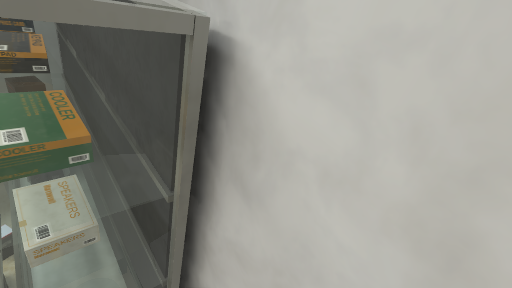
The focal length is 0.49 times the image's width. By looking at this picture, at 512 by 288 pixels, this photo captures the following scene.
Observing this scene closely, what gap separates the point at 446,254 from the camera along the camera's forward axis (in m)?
0.27

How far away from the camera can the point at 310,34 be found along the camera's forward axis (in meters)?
0.36

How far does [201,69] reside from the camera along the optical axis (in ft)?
1.53

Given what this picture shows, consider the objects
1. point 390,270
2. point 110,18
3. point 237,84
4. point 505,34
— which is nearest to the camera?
point 505,34

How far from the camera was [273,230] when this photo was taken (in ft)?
1.63

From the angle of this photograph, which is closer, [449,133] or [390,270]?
[449,133]

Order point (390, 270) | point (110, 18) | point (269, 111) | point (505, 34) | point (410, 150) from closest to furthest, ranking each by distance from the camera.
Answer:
point (505, 34), point (410, 150), point (390, 270), point (110, 18), point (269, 111)

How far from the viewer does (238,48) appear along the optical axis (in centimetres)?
49.1

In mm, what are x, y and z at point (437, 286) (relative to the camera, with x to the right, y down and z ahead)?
(197, 154, 281)

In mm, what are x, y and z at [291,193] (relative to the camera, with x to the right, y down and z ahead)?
(60, 84, 440)

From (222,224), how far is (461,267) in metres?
0.50

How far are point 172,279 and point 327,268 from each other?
0.55 m

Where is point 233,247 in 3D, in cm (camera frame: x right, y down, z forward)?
(-5.5, 25.3, 63.3)

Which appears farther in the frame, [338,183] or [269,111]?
[269,111]

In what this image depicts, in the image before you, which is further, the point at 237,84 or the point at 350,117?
the point at 237,84

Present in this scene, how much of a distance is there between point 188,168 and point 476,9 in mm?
515

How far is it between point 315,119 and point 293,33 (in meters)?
0.13

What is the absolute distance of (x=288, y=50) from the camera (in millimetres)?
394

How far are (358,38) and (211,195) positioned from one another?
516 mm

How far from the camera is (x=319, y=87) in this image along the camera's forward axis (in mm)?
361

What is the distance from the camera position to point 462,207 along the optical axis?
252 millimetres

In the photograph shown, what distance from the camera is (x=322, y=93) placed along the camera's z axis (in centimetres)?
35.8

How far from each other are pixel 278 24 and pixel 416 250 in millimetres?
355
